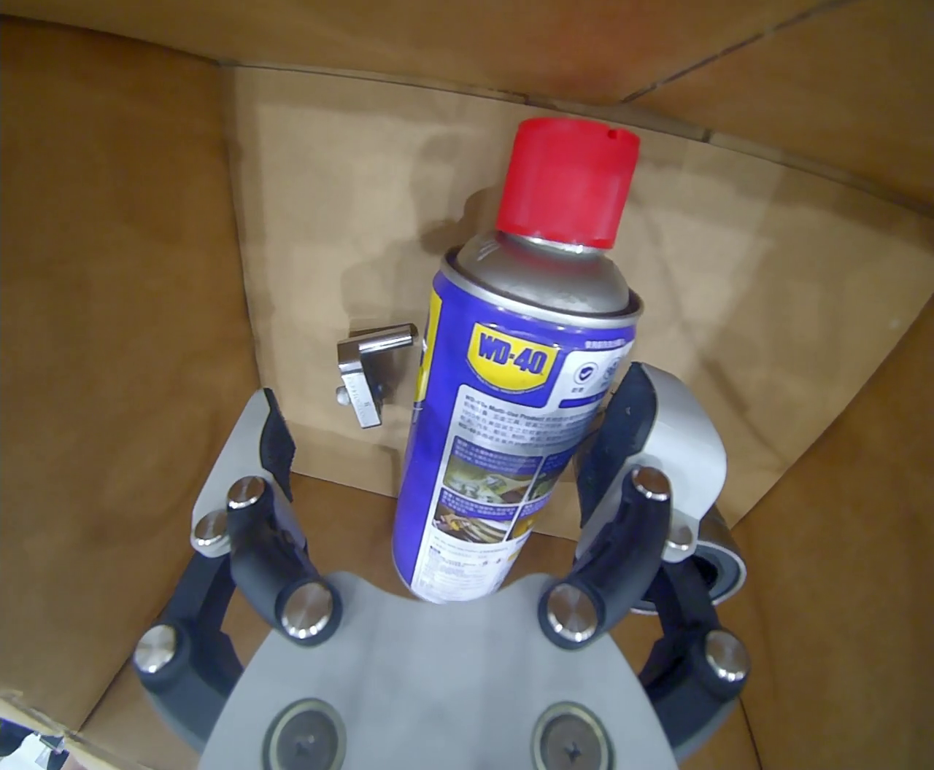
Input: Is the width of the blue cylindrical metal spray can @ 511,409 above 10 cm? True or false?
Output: False.
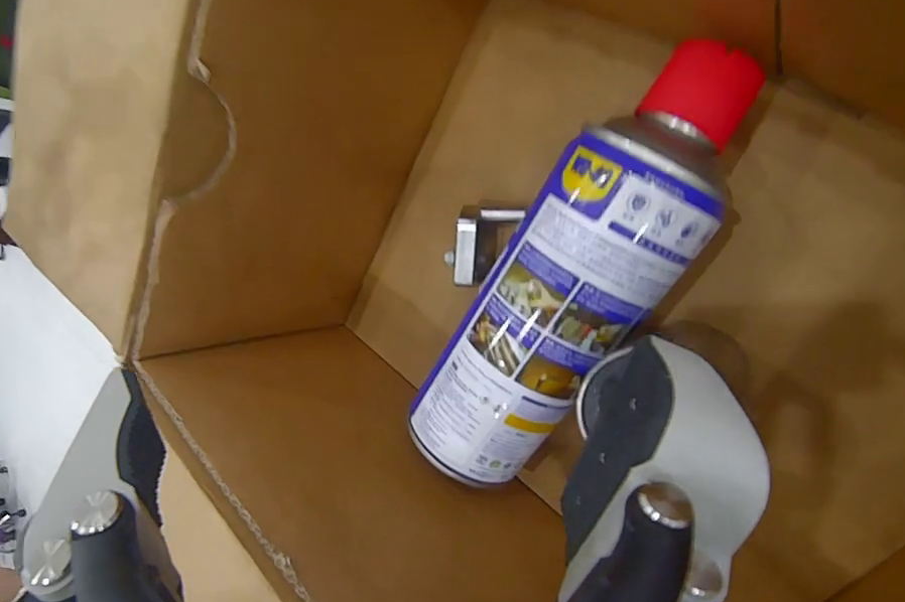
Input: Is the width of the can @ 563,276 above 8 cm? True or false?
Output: False.
